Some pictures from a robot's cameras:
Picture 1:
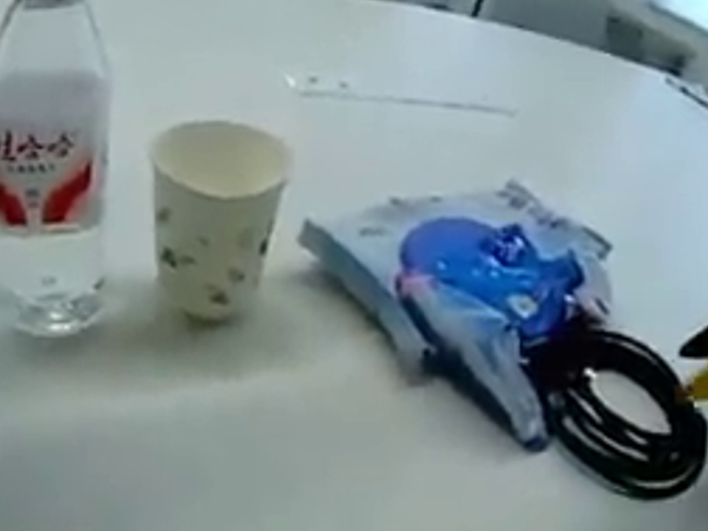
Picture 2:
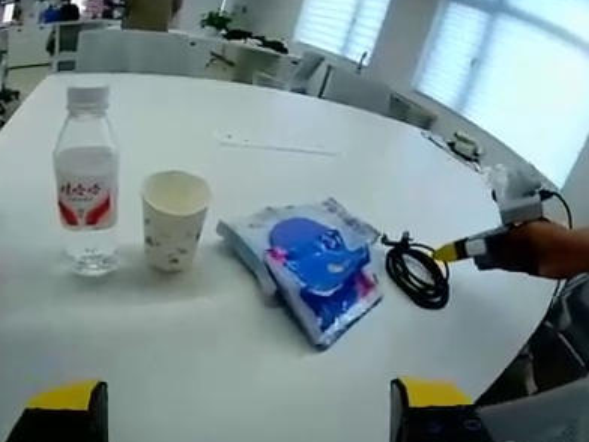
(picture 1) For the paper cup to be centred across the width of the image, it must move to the right.
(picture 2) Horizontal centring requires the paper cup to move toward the right.
